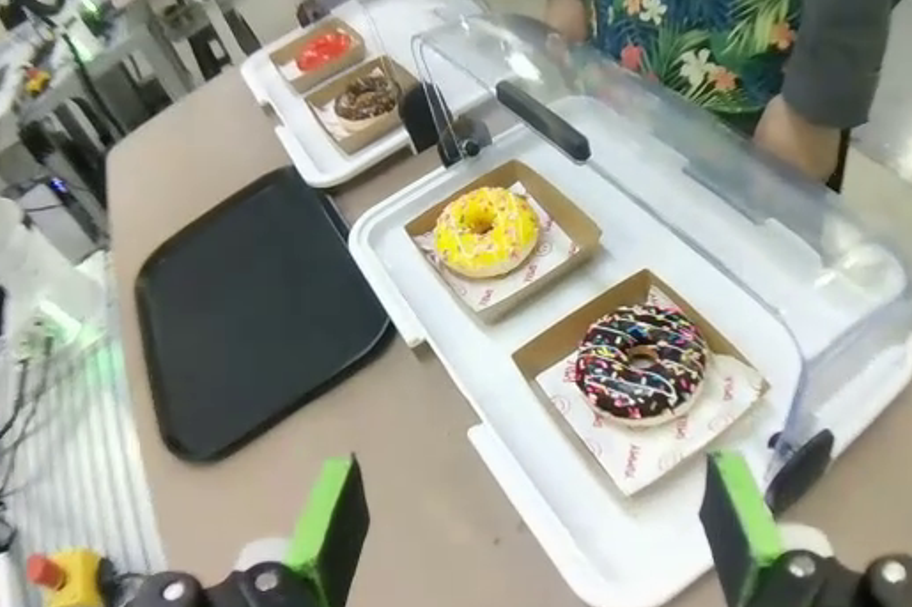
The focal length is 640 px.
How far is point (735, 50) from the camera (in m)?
0.586
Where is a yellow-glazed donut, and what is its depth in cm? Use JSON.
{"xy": [486, 232], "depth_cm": 58.2}
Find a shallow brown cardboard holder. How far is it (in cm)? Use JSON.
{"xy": [549, 197], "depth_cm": 57.6}
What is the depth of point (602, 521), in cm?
39.8
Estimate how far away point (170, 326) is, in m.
0.639
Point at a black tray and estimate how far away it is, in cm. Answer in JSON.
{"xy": [262, 312], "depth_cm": 61.5}
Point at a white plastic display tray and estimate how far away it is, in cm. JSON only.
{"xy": [624, 551], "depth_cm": 38.1}
